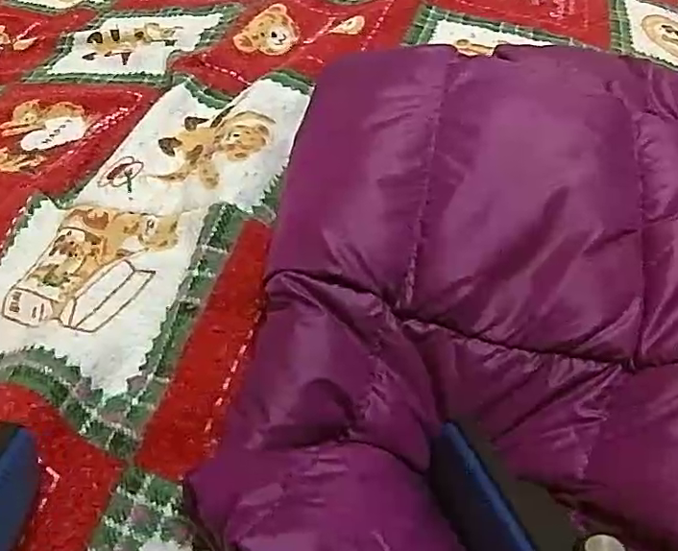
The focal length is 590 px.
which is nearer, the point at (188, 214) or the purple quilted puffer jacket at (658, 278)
In the comparison between the point at (188, 214) and the purple quilted puffer jacket at (658, 278), the closer to the camera is the purple quilted puffer jacket at (658, 278).
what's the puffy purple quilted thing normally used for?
it's normally used for keeping someone warm.
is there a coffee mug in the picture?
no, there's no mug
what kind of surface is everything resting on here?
it's a red, white and green patterned blanket with cartoon animals on it.
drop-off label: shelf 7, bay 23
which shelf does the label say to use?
the label says shelf 7.
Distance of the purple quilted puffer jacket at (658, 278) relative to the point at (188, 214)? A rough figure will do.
From the point at (188, 214) to the purple quilted puffer jacket at (658, 278) it is 5 inches.
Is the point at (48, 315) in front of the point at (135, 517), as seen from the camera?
No.
